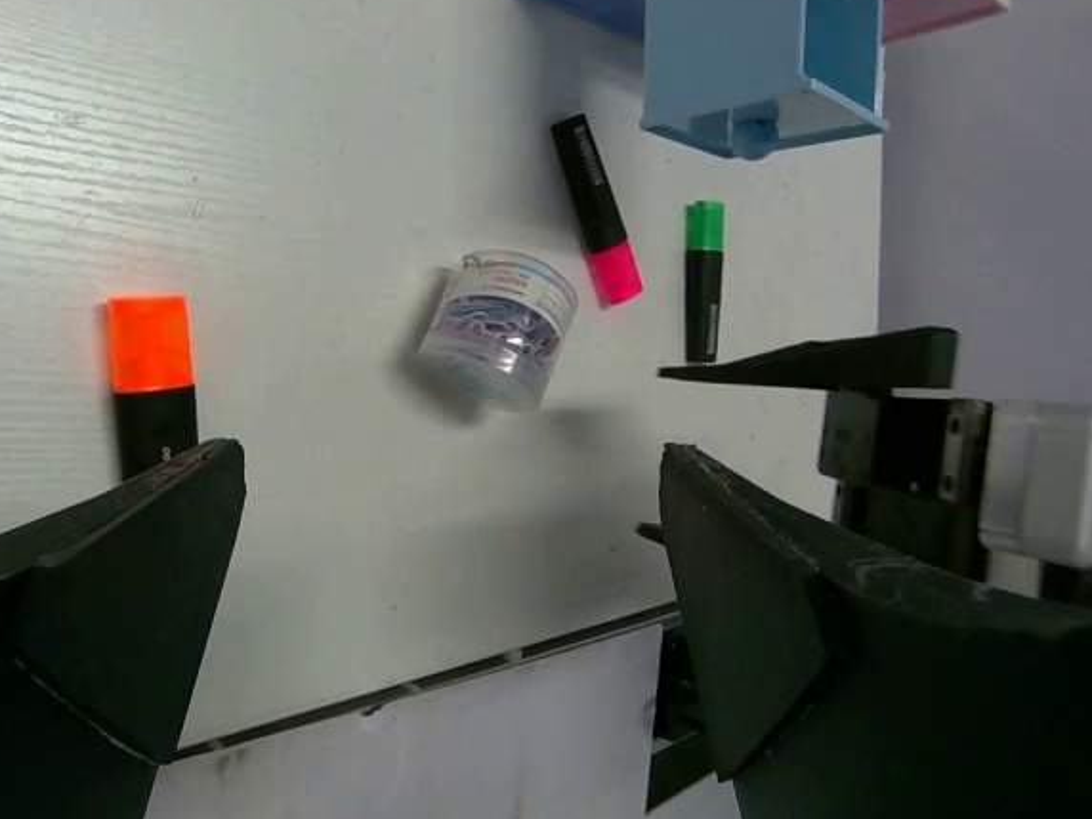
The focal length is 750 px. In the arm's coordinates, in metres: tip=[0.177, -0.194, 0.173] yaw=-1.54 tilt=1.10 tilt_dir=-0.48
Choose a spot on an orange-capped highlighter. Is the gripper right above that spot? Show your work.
Orange-capped highlighter: pixel (147, 329)
Going straight down, the gripper lands at: (163, 423)
Offset right in the image ≈ -0.005 m
Offset up in the image ≈ 0.032 m
Image right, in the arm's axes = (cos(yaw), sin(yaw)) = (cos(-1.54), sin(-1.54)) = (0.031, -1.000)
Image up, in the arm's axes = (-sin(yaw), cos(yaw)) = (1.000, 0.031)
Move = offset right * image right + offset up * image up = -0.005 * (0.031, -1.000) + 0.032 * (1.000, 0.031) = (0.032, 0.006) m
Goal = tip + move = (0.177, -0.194) + (0.032, 0.006) = (0.209, -0.188) m
Distance to move = sqrt(0.032^2 + 0.006^2) = 0.033 m
Lined up (within 0.02 m)? 0.033 >= 0.02, so no
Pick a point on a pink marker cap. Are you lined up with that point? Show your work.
Pink marker cap: pixel (613, 268)
Going straight down, the gripper lands at: (163, 423)
Offset right in the image ≈ 0.247 m
Offset up in the image ≈ 0.077 m
Image right, in the arm's axes = (cos(yaw), sin(yaw)) = (cos(-1.54), sin(-1.54)) = (0.031, -1.000)
Image up, in the arm's axes = (-sin(yaw), cos(yaw)) = (1.000, 0.031)
Move = offset right * image right + offset up * image up = 0.247 * (0.031, -1.000) + 0.077 * (1.000, 0.031) = (0.085, -0.245) m
Goal = tip + move = (0.177, -0.194) + (0.085, -0.245) = (0.262, -0.439) m
Distance to move = sqrt(0.085^2 + (-0.245)^2) = 0.259 m
Lined up (within 0.02 m)? 0.259 >= 0.02, so no
